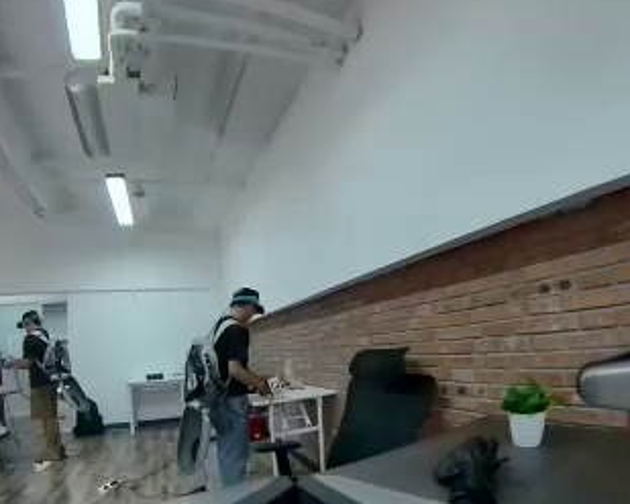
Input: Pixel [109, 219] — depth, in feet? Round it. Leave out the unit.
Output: 12
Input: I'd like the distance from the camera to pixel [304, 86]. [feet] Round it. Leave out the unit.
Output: 7
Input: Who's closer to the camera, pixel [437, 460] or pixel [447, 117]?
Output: pixel [437, 460]
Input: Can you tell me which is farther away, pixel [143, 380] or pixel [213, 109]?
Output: pixel [143, 380]
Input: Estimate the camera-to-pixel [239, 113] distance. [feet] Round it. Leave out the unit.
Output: 8
